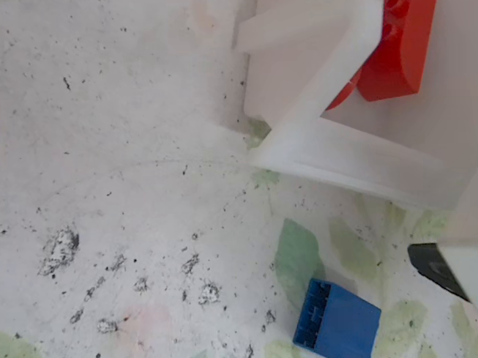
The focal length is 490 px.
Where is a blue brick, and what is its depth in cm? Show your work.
Location: (338, 326)
Opposite edges: (300, 312), (375, 338)
Apparent size = √((375 - 300)² + (338 - 312)²) = 79 px
True size ≈ 4.0 cm
Distance = focal length · true size / apparent size = 490 · 4.0 / 79 = 24.8 cm
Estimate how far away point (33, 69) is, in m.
0.181
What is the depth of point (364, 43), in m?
0.163
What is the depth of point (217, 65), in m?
0.222
